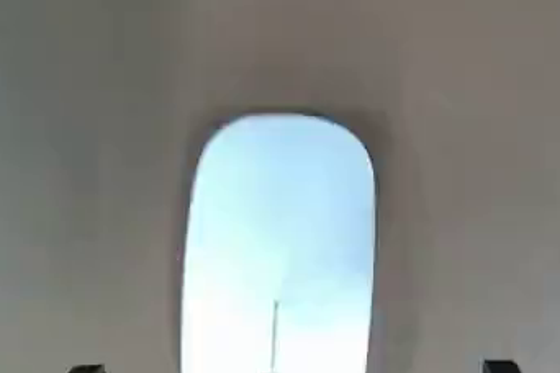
Seen from my wrist camera, is the white mouse @ [280, 283] above or below my line, and how far? Give it in centimetres.
Answer:
Up: 0.6cm
What is the projected distance from the fingertips to the white mouse @ [280, 283] along the approach direction?
A) 9.3cm
B) 2.1cm
C) 4.4cm
D) 1.0cm
Answer:
C)
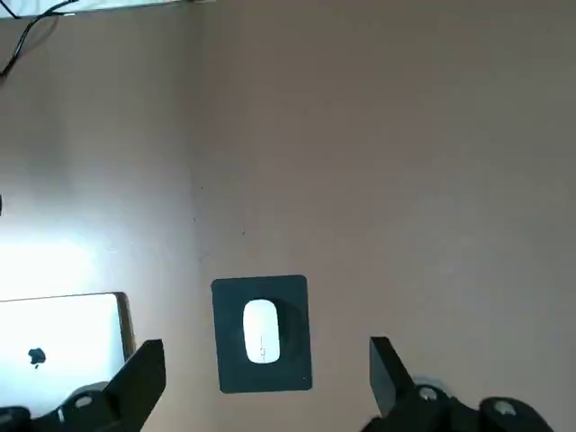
What is the projected distance from the fingertips to the mouse @ [262, 332] along the approach direction?
A) 62.1cm
B) 40.6cm
Answer:
B)
